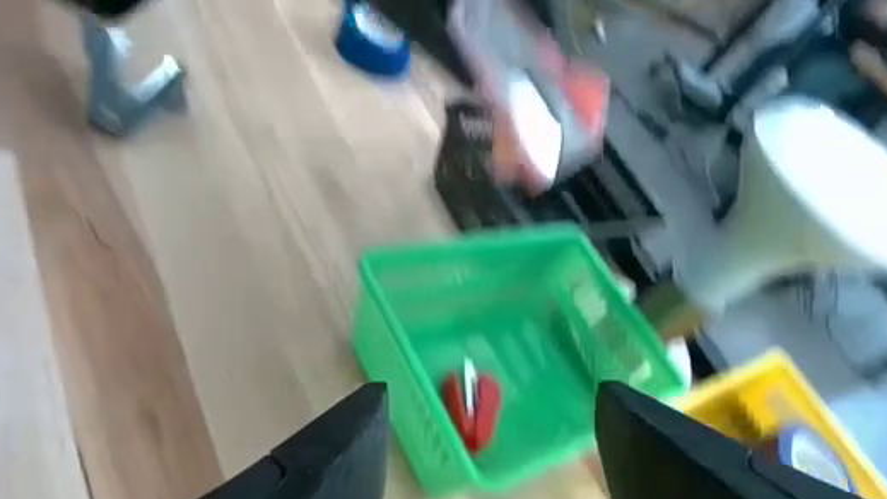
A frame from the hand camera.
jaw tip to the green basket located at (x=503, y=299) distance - 23 cm.
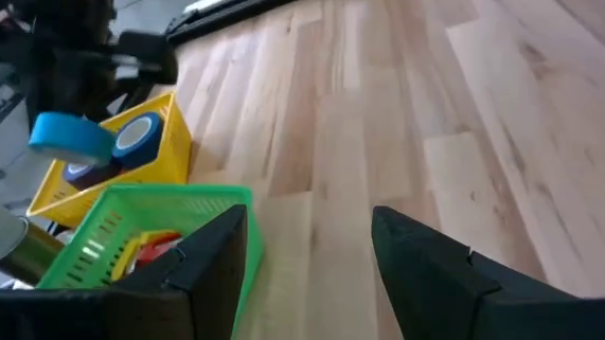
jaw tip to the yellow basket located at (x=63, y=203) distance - 29 cm.
